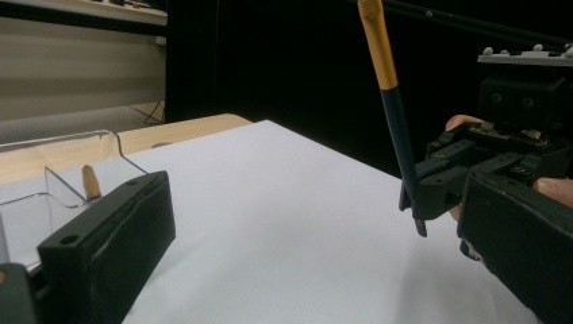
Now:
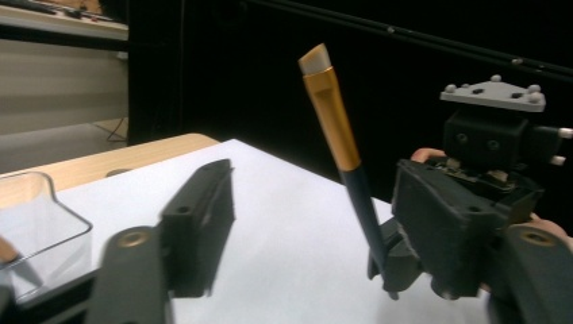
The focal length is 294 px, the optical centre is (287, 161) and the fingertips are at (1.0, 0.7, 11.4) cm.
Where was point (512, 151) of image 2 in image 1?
[547, 109]
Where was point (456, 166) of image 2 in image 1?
[489, 127]
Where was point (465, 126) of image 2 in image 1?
[500, 85]
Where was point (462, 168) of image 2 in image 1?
[496, 129]
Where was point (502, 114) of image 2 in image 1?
[538, 73]
